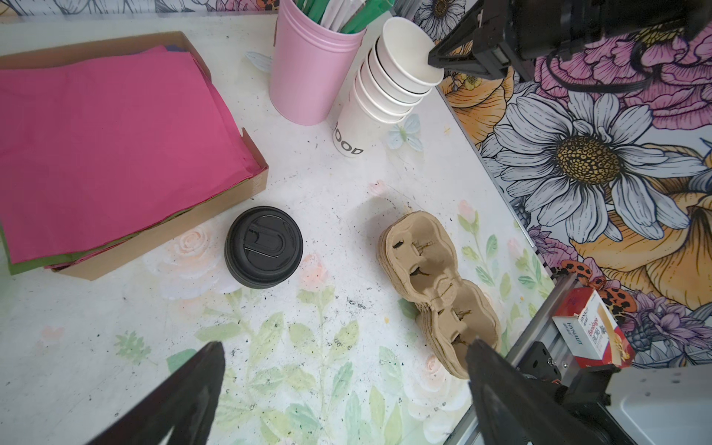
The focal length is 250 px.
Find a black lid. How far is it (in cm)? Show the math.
Position in the image: (264, 246)
Opposite edges: (240, 215), (285, 280)
Size in pixels = √((285 - 240)² + (280 - 215)²) = 79 px
Actual size ≈ 8.9 cm
Depth = focal length × actual size / size in pixels = 250 × 8.9 / 79 = 28.2 cm
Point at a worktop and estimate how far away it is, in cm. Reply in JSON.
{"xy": [346, 185], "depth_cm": 41.1}
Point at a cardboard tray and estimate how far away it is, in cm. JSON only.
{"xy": [165, 234], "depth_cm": 27.2}
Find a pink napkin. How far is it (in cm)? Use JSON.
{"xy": [104, 142], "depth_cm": 26.2}
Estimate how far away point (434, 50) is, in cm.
30.5
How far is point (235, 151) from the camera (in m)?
0.321
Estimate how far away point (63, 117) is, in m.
0.256
